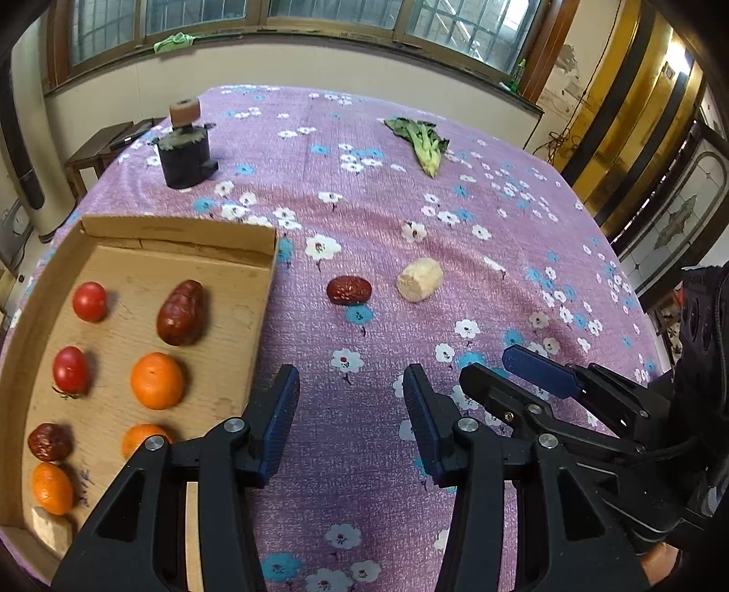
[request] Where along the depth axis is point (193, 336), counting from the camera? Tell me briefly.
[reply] Roughly 155 mm.
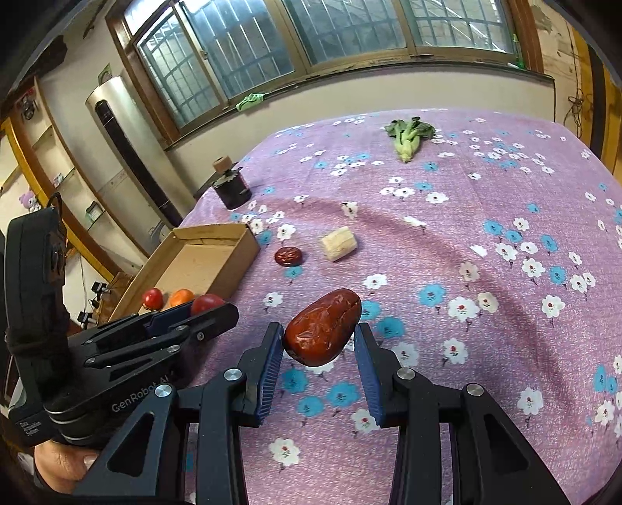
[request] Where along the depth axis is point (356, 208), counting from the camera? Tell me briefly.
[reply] Roughly 258 mm.
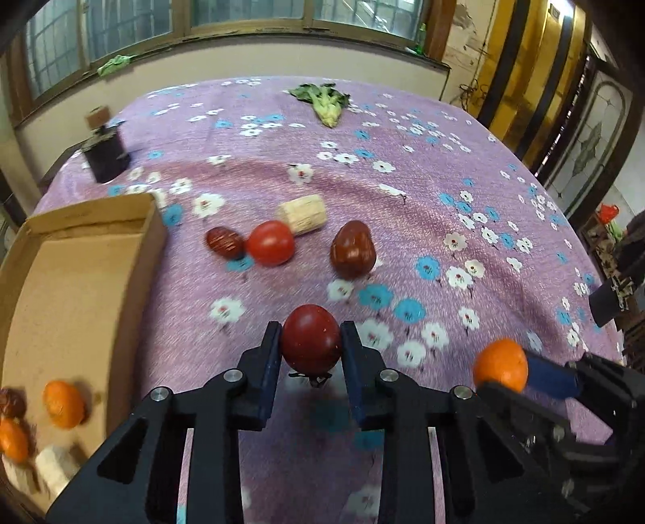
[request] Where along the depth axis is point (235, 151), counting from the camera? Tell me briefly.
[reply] Roughly 253 mm.
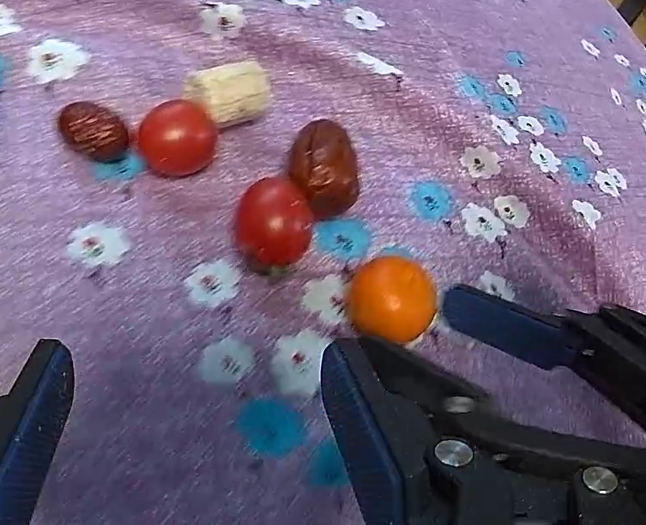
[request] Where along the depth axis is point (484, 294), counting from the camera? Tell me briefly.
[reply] Roughly 198 mm.
